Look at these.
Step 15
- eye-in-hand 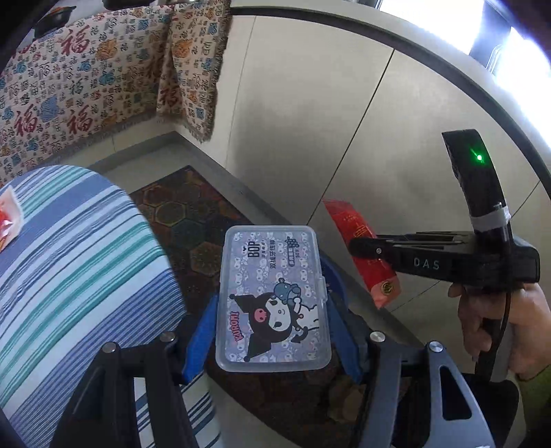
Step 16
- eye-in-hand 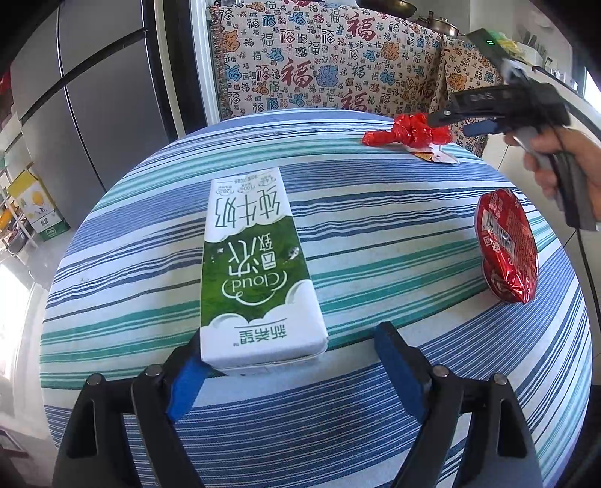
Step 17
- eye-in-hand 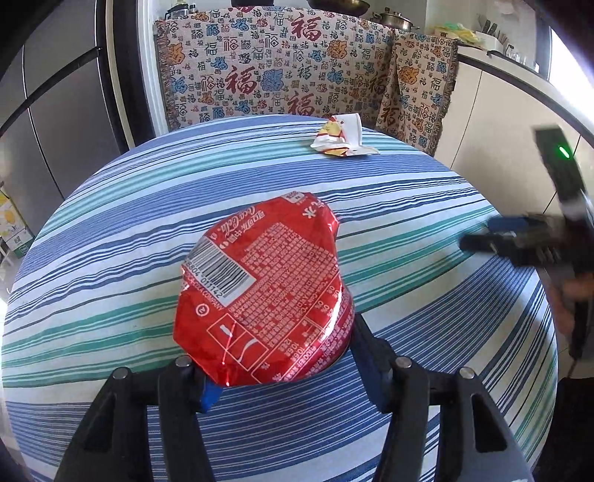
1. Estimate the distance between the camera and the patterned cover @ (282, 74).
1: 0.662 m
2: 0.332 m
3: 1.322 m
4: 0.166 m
1
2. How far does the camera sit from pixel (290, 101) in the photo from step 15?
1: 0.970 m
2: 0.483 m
2
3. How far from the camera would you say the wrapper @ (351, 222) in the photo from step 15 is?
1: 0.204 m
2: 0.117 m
1
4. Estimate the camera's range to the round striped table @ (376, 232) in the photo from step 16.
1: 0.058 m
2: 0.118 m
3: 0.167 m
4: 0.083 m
3
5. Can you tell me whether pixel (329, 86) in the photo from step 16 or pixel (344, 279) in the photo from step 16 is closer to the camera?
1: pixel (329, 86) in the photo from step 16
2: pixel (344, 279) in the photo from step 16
2
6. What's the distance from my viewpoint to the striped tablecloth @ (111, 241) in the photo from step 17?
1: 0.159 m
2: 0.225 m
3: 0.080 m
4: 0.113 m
1
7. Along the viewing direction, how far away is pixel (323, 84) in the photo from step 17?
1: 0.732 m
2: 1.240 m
1
